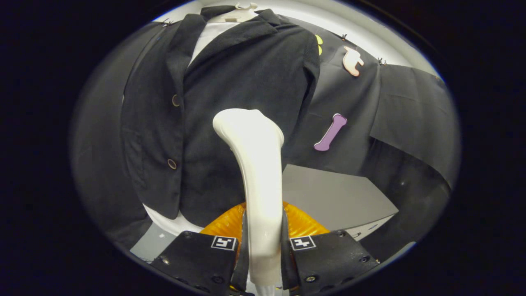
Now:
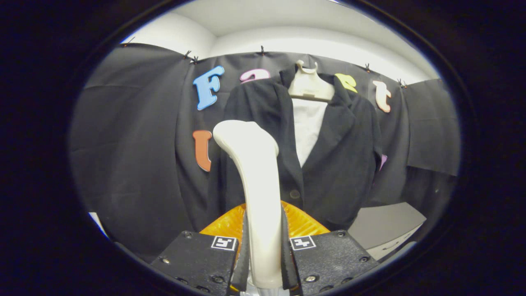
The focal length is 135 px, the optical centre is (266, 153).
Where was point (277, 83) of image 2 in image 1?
[205, 16]
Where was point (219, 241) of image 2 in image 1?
on the gripper
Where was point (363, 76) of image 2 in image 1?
[335, 40]
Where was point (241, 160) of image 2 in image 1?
moved
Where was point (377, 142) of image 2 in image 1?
[310, 62]
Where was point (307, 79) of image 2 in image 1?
[237, 12]
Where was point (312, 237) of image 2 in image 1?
on the gripper
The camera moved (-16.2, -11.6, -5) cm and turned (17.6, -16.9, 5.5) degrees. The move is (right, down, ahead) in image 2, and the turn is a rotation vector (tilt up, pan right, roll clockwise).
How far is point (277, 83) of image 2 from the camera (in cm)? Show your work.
Same point in image 1: (205, 16)
Lens distortion: too large to triangulate
Depth by eye ≈ 29.3 cm
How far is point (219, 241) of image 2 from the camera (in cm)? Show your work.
Same point in image 1: it moves with the camera, so can't triangulate
Depth by eye ≈ 6.1 cm
